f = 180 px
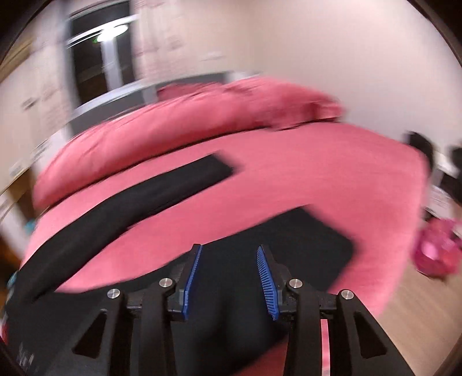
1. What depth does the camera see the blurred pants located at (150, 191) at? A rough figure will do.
0.40 m.
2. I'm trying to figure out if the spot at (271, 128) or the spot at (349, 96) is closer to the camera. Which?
The spot at (271, 128).
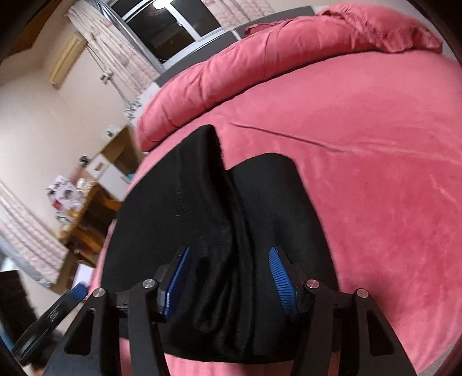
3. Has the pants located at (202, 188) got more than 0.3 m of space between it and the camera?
No.
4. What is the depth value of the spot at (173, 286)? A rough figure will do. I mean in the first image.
0.07 m.
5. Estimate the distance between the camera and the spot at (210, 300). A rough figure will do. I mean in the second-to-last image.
0.21 m.
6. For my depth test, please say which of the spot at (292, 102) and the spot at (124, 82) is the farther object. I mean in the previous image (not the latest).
The spot at (124, 82).
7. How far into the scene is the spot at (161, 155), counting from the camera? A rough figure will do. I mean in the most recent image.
0.58 m.
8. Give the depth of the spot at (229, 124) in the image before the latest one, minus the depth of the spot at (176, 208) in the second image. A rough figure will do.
0.54 m.
